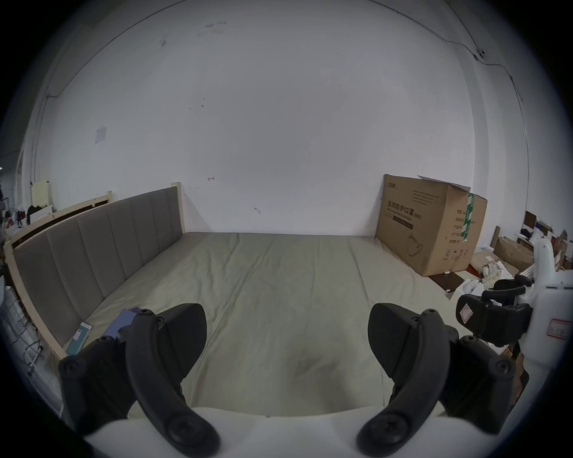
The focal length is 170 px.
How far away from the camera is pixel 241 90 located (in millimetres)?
871

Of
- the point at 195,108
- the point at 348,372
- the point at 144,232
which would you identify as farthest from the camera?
the point at 195,108

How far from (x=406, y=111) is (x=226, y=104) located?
1365mm

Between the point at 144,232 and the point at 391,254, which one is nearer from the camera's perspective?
the point at 144,232

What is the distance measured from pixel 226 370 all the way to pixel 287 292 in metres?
0.361

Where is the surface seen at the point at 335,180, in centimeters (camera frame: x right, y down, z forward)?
(33.9, -34.2, 111.5)

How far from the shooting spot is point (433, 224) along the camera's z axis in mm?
653

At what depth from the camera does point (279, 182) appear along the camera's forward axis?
3.636ft

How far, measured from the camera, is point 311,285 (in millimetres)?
659

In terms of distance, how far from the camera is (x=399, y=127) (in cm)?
96.9

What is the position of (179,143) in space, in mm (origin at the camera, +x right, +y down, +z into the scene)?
(-779, -624, 969)

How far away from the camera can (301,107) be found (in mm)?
935

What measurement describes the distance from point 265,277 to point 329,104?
1147 millimetres

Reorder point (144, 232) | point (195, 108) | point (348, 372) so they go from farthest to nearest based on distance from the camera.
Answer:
1. point (195, 108)
2. point (144, 232)
3. point (348, 372)

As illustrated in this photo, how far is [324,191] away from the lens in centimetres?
113.9

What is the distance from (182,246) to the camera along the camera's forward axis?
36.47 inches

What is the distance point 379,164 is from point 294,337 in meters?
1.224

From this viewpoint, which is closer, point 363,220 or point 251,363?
point 251,363

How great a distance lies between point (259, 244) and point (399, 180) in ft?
3.307

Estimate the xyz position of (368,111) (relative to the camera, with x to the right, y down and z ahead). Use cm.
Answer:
(58.5, -85.1, 93.7)

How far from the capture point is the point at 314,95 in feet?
2.966

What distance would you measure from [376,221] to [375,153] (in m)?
0.522

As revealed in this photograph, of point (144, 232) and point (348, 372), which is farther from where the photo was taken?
point (144, 232)
